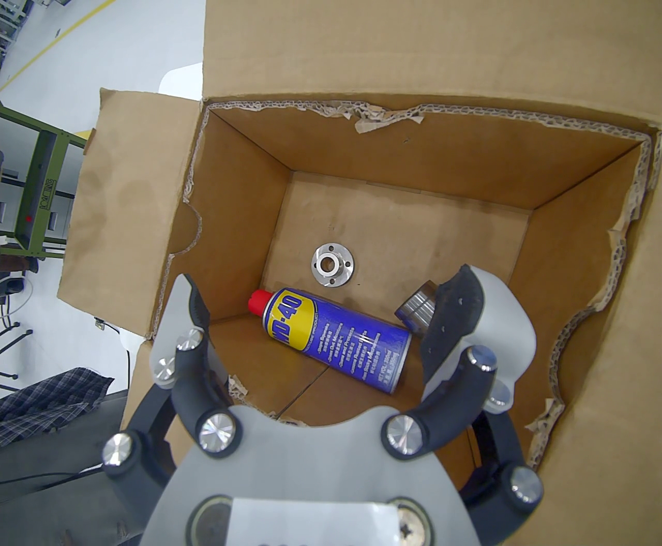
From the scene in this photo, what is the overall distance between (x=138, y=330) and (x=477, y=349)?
0.930 feet

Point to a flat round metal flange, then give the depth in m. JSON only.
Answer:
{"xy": [332, 266], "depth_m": 0.325}

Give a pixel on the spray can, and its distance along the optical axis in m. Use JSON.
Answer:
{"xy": [334, 342], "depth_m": 0.254}

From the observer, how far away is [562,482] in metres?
0.107

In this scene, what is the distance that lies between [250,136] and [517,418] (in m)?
0.326

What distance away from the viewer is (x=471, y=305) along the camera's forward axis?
82 mm

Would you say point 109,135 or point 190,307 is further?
point 109,135

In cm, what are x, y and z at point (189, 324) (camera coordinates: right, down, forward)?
(-4.9, 2.2, 8.8)

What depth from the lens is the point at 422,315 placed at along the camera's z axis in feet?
0.783

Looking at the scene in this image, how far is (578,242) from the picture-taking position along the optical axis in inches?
5.60

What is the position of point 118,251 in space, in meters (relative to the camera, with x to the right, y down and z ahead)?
(-0.201, -0.014, 0.233)

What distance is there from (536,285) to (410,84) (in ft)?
0.575

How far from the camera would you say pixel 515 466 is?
0.060m

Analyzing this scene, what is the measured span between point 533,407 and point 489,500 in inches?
4.54

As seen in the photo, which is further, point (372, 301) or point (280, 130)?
point (372, 301)

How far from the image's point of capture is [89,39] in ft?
6.317

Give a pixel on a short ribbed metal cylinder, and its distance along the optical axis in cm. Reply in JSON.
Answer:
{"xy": [417, 307], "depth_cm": 24.1}

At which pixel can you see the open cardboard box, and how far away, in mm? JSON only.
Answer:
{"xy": [403, 165], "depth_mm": 223}

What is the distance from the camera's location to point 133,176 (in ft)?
0.744

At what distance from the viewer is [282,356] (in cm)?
27.4

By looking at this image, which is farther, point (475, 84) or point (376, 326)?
point (376, 326)
